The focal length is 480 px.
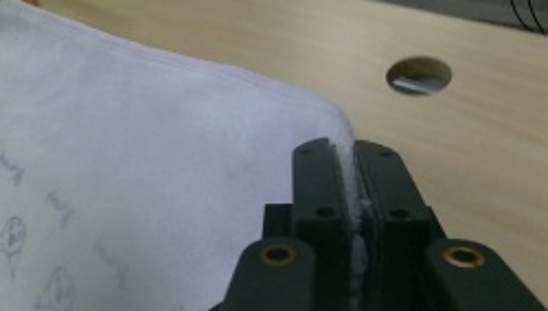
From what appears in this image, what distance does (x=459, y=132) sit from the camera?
310 millimetres

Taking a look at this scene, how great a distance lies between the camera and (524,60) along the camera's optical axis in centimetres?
34.5

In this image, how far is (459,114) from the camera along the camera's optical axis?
322mm

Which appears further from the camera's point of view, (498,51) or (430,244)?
(498,51)

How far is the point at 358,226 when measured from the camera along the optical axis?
0.086m

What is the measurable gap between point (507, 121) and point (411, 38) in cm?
12.3

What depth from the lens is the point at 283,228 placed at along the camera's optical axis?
8.5 centimetres

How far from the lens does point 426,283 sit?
0.069m

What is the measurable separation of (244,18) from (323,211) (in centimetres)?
43.0

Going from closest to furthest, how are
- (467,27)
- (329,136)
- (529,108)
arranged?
1. (329,136)
2. (529,108)
3. (467,27)

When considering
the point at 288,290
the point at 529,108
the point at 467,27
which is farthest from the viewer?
the point at 467,27

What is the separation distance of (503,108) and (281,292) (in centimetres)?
30.2

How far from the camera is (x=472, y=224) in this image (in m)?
0.261

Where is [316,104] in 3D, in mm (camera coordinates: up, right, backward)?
(15, 12, -134)

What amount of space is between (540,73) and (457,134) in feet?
0.286

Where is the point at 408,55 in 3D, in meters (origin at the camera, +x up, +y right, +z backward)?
(0.081, 0.109, -0.379)

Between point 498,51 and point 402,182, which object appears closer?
point 402,182

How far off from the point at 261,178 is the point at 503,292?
7.8 centimetres

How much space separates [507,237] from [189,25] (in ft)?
1.219

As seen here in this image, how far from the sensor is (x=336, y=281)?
0.254 feet

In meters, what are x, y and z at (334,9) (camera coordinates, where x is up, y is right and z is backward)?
(0.141, 0.059, -0.455)

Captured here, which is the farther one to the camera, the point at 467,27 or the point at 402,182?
the point at 467,27

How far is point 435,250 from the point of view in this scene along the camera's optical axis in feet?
0.232
